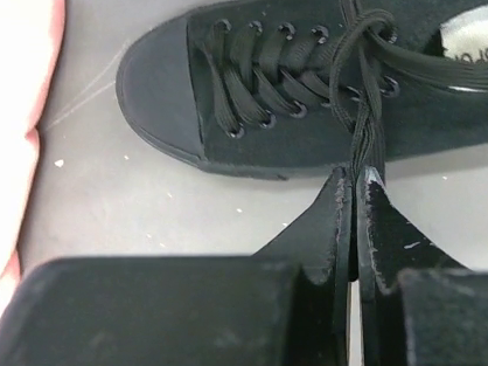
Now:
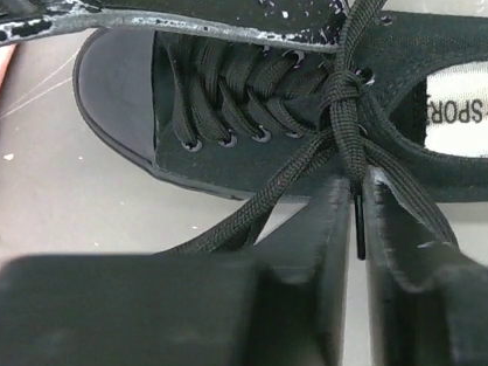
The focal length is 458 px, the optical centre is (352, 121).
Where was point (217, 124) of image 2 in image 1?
[257, 107]
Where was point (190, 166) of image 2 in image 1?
[236, 153]
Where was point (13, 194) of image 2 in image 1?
[66, 198]
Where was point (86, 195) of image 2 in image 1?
[135, 192]
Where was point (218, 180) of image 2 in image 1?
[261, 160]
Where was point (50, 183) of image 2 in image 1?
[100, 183]
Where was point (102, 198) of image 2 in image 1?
[149, 192]
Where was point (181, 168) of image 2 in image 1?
[225, 153]
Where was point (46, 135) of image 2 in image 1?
[91, 139]
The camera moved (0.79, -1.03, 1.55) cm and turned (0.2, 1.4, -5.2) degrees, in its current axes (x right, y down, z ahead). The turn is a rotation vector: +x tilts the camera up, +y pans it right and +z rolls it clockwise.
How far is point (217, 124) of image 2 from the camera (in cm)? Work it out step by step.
Match in image 1: (257, 107)
Lens distortion: small
Corrected for the turn = (257, 107) rotated by (-0.2, -1.4, 5.2) degrees = (247, 99)
Parallax in x = 247 - 217 = 30 px
Pixels from centre = 247 - 352 = -105 px
Depth = (focal length · move right - pixels from centre · move ahead) / parallax = (458 · 0.79 - (-105) · 1.55) / 30 = (361.82 - (-162.75)) / 30 = 524.57 / 30 = 17.5 cm
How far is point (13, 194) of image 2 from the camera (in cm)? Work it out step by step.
Match in image 1: (66, 198)
Lens distortion: too large to triangulate
Estimated depth ≈ 26.4 cm
